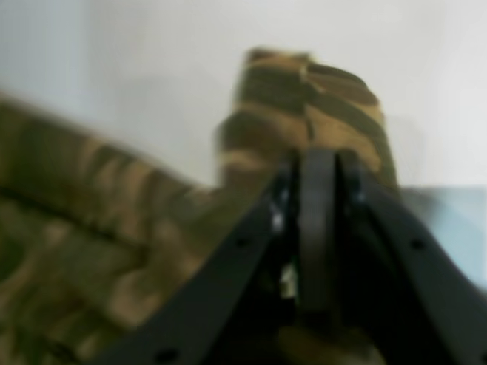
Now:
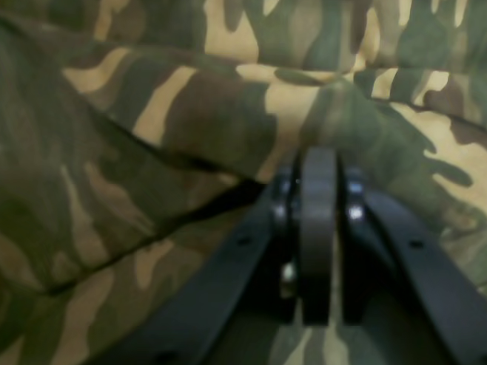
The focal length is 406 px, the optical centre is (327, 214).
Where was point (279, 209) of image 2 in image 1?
on the gripper
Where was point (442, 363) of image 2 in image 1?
on the gripper
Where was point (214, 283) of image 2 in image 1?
on the gripper
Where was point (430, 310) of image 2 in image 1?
on the gripper
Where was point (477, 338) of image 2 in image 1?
on the gripper
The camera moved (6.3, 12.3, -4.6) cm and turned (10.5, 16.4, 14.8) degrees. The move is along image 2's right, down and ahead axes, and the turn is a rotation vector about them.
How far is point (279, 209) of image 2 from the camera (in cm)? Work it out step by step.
Match in image 1: it moves with the camera, so can't triangulate
Depth by eye ≈ 9.4 cm
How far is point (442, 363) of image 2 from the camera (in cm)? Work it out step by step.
Match in image 1: it moves with the camera, so can't triangulate
Depth by eye ≈ 6.1 cm
